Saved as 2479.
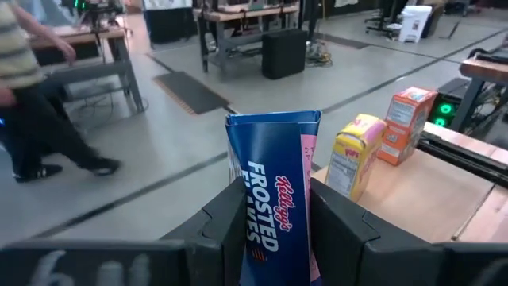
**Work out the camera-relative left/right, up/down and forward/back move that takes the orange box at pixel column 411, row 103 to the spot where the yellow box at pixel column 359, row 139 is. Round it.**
12 cm left, then 6 cm down, then 9 cm back.

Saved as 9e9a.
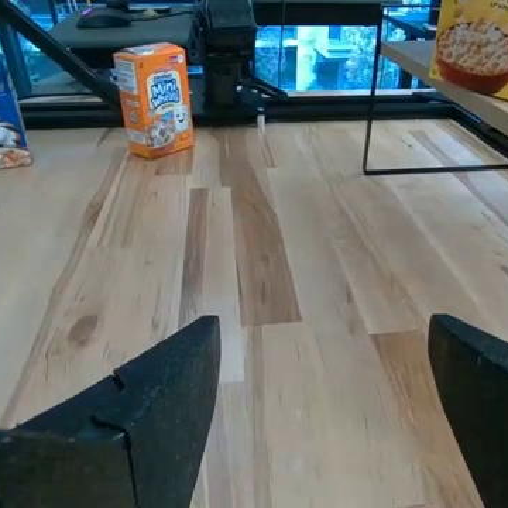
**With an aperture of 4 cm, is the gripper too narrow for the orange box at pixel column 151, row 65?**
Yes.

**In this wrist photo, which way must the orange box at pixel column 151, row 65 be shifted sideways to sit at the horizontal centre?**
Right.

